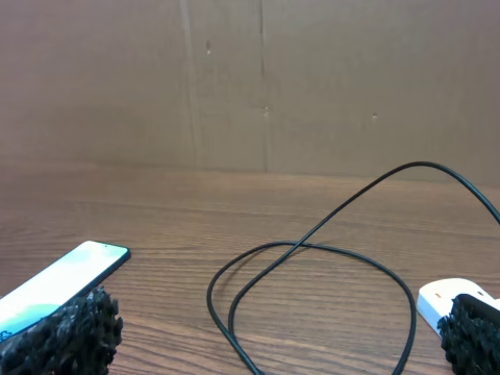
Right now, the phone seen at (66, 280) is 38 cm from the gripper tips.
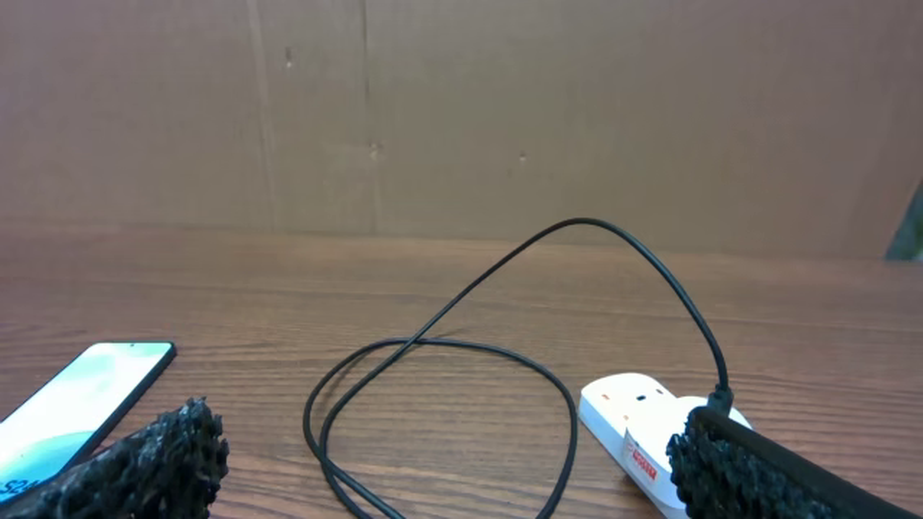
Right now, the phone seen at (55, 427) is 37 cm from the gripper tips.
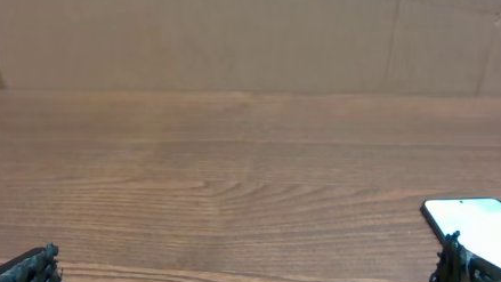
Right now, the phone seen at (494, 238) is 31 cm from the gripper tips.
